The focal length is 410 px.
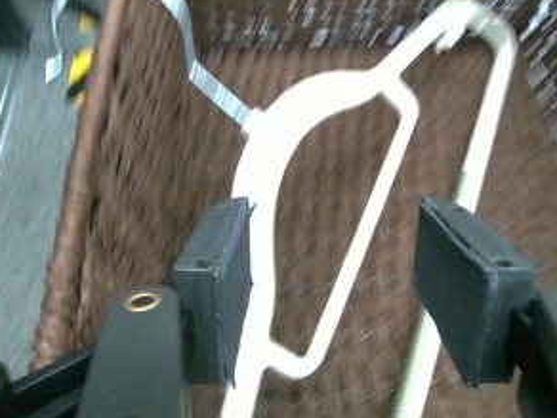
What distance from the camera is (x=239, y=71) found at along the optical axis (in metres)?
0.29

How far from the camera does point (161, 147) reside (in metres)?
0.21

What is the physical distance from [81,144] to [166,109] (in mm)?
110

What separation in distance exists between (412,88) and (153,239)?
0.20 metres

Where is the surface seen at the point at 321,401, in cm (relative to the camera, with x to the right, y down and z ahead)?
(2.1, 9.1, 19.6)

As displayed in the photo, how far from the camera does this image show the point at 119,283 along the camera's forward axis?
0.14 m

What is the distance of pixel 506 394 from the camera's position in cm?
19.9

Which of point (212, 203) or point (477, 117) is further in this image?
point (477, 117)

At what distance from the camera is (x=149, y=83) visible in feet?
0.60

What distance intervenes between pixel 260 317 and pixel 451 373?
0.10m

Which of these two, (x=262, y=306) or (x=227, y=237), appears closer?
(x=227, y=237)

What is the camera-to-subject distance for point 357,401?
196 mm

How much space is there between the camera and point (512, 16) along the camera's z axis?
0.954 ft

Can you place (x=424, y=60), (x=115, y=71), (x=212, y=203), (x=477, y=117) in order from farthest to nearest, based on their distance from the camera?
(x=424, y=60)
(x=477, y=117)
(x=212, y=203)
(x=115, y=71)

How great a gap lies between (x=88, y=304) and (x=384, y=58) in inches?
10.35

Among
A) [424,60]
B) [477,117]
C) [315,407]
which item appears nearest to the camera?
[315,407]

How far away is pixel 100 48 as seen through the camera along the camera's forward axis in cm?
13.6

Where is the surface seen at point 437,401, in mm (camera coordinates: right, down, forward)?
(77, 93, 197)

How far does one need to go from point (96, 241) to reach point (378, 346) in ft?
0.49

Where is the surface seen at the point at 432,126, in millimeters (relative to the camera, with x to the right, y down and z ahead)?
(103, -55, 271)

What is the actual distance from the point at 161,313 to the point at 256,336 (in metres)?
0.15

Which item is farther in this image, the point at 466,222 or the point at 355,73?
the point at 355,73

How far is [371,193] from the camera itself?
9.71 inches
